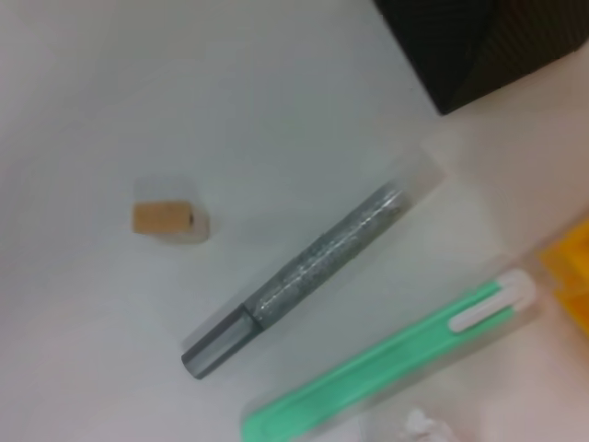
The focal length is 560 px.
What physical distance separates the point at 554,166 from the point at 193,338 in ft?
0.55

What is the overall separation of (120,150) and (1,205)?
2.20 inches

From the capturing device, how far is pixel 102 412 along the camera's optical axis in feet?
0.74

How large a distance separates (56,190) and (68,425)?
3.86 inches

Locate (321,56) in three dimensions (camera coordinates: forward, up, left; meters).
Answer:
(0.249, 0.074, -0.009)

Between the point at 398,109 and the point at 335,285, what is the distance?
82 mm

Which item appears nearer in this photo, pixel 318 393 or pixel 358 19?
pixel 318 393

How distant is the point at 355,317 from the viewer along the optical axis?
8.97 inches

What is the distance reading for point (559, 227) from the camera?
9.07 inches

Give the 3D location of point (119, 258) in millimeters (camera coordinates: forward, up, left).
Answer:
(237, -15, 77)

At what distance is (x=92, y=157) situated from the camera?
0.805 feet

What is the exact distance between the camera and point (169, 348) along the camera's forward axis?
229 mm

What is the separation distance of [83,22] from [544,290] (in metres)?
0.23

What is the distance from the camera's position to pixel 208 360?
0.718 ft

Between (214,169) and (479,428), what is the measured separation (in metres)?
0.15

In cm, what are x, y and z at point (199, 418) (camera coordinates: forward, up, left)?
(22.4, -7.8, 4.0)

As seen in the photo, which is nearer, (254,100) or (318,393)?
(318,393)

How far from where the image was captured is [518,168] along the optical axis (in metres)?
0.24

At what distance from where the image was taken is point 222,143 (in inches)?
9.61

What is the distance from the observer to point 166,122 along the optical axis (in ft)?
0.81

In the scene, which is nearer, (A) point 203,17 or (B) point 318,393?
(B) point 318,393
